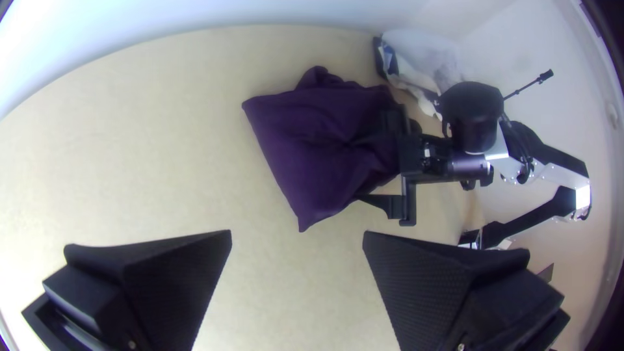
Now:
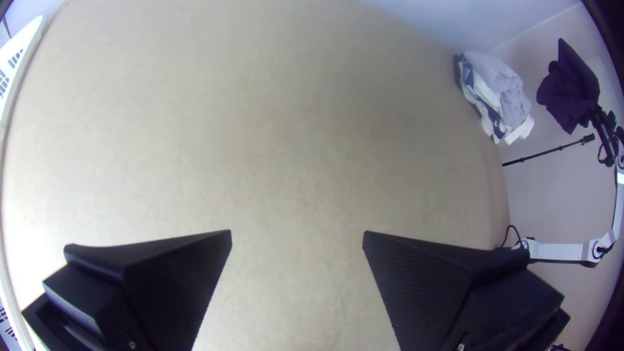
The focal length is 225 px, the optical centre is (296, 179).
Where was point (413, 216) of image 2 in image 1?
[336, 275]
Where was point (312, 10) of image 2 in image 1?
[174, 77]
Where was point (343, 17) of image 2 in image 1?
[213, 65]
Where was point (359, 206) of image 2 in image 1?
[267, 297]
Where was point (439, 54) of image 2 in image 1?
[352, 47]
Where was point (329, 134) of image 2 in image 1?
hidden
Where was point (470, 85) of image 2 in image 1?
[395, 73]
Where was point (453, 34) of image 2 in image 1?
[369, 11]
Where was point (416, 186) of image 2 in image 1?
[334, 242]
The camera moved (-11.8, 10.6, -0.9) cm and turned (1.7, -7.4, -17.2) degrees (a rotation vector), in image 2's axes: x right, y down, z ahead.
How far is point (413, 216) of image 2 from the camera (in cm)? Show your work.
Same point in image 1: (336, 275)
Lens distortion: too large to triangulate
Depth ≈ 28.7 cm
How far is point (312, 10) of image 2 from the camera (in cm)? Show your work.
Same point in image 1: (174, 77)
Lens distortion: too large to triangulate
Depth ≈ 29.8 cm
